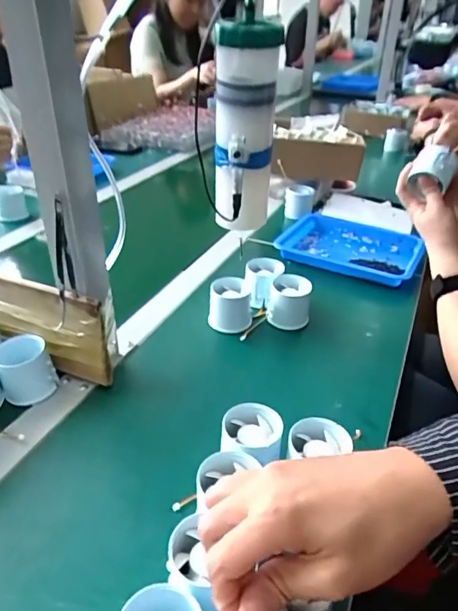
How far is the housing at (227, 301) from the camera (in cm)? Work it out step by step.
Opposite edges: (229, 276), (229, 334)
True size ≈ 7.4 cm
Apparent size = 334 - 276 = 58 px
Focal length ≈ 480 px
Depth = focal length * true size / apparent size = 480 * 7.4 / 58 = 61.2 cm
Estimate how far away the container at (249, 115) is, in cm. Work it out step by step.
Opposite edges: (249, 0), (246, 232)
True size ≈ 21.6 cm
Apparent size = sqrt((249 - 246)^2 + (232 - 0)^2) = 232 px
Depth = focal length * true size / apparent size = 480 * 21.6 / 232 = 44.7 cm
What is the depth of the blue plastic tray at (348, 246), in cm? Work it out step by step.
Opposite edges: (279, 235), (418, 266)
True size ≈ 23.6 cm
Apparent size = sqrt((418 - 279)^2 + (266 - 235)^2) = 142 px
Depth = focal length * true size / apparent size = 480 * 23.6 / 142 = 79.8 cm
